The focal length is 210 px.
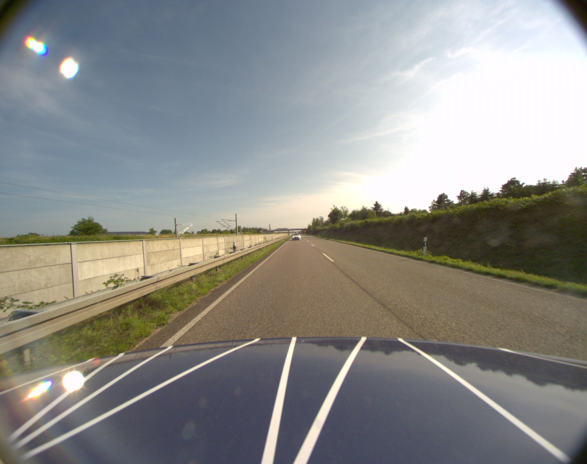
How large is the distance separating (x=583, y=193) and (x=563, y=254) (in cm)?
319

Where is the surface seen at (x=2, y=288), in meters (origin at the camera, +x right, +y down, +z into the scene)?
(-11.72, 2.18, 8.27)

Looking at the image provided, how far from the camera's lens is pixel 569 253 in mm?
7353

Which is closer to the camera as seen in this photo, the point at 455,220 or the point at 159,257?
the point at 455,220

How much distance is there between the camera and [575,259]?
22.8 ft

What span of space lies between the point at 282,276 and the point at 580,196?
13039mm

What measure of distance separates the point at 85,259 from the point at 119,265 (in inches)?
88.9

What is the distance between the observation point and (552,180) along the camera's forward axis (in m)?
42.2

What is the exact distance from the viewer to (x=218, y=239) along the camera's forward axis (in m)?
30.9

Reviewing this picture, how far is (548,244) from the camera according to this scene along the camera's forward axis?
822 centimetres

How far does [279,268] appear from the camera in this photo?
32.3ft

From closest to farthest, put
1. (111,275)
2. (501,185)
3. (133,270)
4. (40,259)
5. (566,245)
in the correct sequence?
(566,245), (40,259), (111,275), (133,270), (501,185)

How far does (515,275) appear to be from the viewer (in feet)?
25.5

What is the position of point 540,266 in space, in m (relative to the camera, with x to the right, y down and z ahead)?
(9.05, 1.17, 7.59)

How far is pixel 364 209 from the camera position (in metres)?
74.3

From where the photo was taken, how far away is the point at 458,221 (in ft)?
48.9

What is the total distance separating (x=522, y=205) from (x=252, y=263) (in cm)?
1466

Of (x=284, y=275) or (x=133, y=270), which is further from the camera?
(x=133, y=270)

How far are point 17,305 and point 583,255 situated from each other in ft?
70.7

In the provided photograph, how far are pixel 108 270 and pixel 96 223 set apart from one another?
59.1 meters

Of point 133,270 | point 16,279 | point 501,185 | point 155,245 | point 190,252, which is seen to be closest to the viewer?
point 16,279

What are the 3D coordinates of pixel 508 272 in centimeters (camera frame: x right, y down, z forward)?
(851, 153, 819)

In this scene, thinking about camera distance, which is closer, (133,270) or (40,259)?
(40,259)
